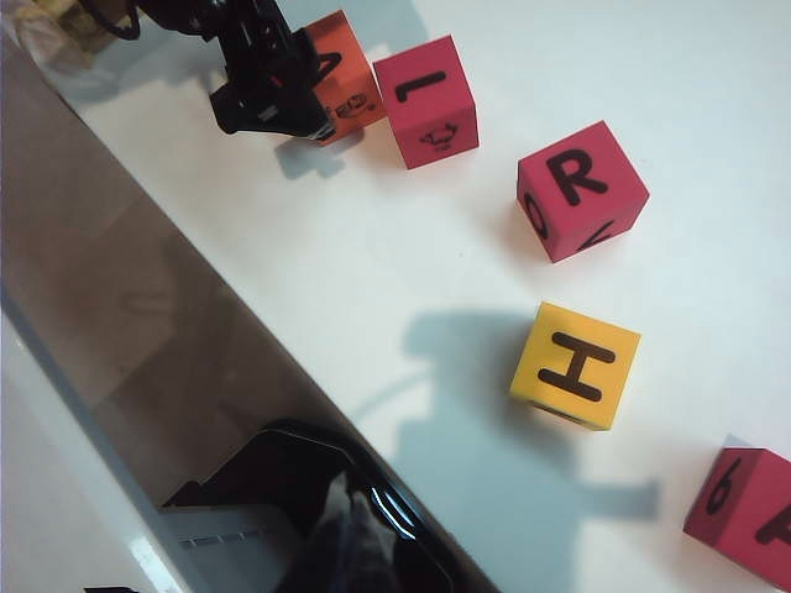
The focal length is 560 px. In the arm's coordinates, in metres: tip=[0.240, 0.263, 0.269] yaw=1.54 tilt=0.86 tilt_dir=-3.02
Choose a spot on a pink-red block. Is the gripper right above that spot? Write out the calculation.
Pink-red block: at (424, 87)
Where the gripper would land: (458, 481)
Error right in the image ~ -0.015 m
Error up in the image ~ 0.221 m
Image right, in the arm's axes = (cos(yaw), sin(yaw)) = (cos(1.54), sin(1.54)) = (0.031, 1.000)
Image up, in the arm's axes = (-sin(yaw), cos(yaw)) = (-1.000, 0.031)
Move = error right * image right + error up * image up = -0.015 * (0.031, 1.000) + 0.221 * (-1.000, 0.031) = (-0.221, -0.008) m
New position = tip + move = (0.240, 0.263) + (-0.221, -0.008) = (0.019, 0.255) m
Length of the move = sqrt((-0.221)**2 + (-0.008)**2) = 0.221 m
Lined up (within 0.02 m)? 0.221 >= 0.02, so no
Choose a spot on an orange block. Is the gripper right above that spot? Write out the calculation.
Orange block: at (350, 98)
Where the gripper would land: (458, 481)
Error right in the image ~ -0.063 m
Error up in the image ~ 0.228 m
Image right, in the arm's axes = (cos(yaw), sin(yaw)) = (cos(1.54), sin(1.54)) = (0.031, 1.000)
Image up, in the arm's axes = (-sin(yaw), cos(yaw)) = (-1.000, 0.031)
Move = error right * image right + error up * image up = -0.063 * (0.031, 1.000) + 0.228 * (-1.000, 0.031) = (-0.230, -0.056) m
New position = tip + move = (0.240, 0.263) + (-0.230, -0.056) = (0.010, 0.207) m
Length of the move = sqrt((-0.230)**2 + (-0.056)**2) = 0.237 m
Lined up (within 0.02 m)? 0.237 >= 0.02, so no
